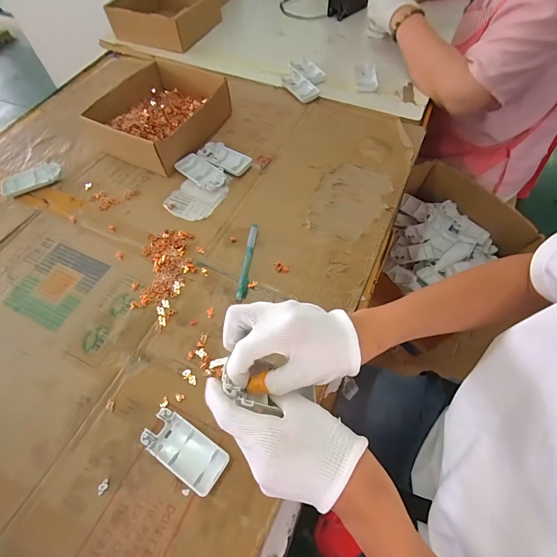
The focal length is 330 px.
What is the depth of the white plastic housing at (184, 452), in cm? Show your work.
Edge pixels: (144, 429), (214, 485)
Actual size parallel to the image plane ~ 9.8 cm
Size in the image = sqrt((214 - 144)**2 + (485 - 429)**2) = 90 px
Depth = focal length * actual size / size in the image = 330 * 9.8 / 90 = 35.9 cm
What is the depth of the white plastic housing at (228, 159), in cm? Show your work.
Edge pixels: (202, 147), (248, 169)
Actual size parallel to the image plane ~ 9.1 cm
Size in the image = sqrt((248 - 202)**2 + (169 - 147)**2) = 51 px
Depth = focal length * actual size / size in the image = 330 * 9.1 / 51 = 58.9 cm
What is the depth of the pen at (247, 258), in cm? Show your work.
Edge pixels: (256, 224), (239, 302)
Actual size parallel to the image plane ~ 11.6 cm
Size in the image = sqrt((256 - 239)**2 + (302 - 224)**2) = 80 px
Depth = focal length * actual size / size in the image = 330 * 11.6 / 80 = 47.9 cm
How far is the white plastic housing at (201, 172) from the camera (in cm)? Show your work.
Edge pixels: (181, 159), (222, 186)
Actual size parallel to the image plane ~ 8.5 cm
Size in the image = sqrt((222 - 181)**2 + (186 - 159)**2) = 49 px
Depth = focal length * actual size / size in the image = 330 * 8.5 / 49 = 57.2 cm
